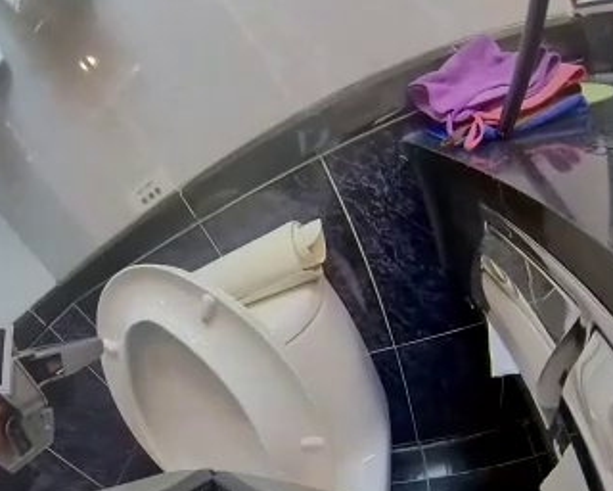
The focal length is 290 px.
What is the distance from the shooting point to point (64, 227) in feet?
1.655

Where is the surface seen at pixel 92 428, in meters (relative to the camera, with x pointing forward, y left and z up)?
(0.477, 0.505, -0.435)

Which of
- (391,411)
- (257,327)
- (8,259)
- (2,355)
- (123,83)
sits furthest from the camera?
(391,411)

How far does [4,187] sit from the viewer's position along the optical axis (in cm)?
45.3

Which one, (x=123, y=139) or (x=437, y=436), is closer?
(x=123, y=139)

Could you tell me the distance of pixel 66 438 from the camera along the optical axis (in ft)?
1.315

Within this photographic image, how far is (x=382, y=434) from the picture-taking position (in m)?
0.471

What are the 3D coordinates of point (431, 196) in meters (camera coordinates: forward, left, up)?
(0.466, -0.191, 0.077)

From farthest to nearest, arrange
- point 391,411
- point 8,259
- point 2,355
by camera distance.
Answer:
point 391,411, point 8,259, point 2,355

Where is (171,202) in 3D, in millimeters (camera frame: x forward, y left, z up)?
(488, 233, 86)

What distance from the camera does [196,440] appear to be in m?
0.403

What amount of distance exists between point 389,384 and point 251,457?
1.269 ft

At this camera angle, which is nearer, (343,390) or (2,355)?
(2,355)

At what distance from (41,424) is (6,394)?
51 mm

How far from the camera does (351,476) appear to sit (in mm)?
402

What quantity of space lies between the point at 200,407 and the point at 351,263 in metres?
0.358

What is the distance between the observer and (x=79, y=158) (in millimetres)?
446

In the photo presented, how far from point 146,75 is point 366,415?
2.182 ft

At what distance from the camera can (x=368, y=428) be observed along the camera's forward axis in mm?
457

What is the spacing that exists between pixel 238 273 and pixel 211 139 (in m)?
0.218

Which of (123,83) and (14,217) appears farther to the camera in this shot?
(14,217)

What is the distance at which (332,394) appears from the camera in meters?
0.407

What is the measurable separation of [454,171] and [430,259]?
23.7 cm
